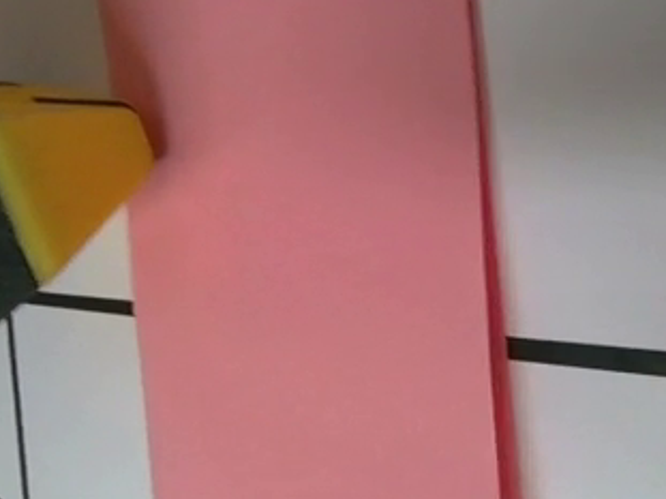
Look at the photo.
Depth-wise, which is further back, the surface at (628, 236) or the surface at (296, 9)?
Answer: surface at (296, 9)
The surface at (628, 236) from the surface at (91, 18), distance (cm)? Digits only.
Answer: 14.1
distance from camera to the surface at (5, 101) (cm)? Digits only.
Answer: 17.4
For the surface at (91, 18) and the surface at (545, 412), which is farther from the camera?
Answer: surface at (91, 18)
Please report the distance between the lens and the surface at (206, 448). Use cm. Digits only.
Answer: 19.6
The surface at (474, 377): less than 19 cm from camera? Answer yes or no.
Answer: yes
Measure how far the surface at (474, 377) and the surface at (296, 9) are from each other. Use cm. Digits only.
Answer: 7.8
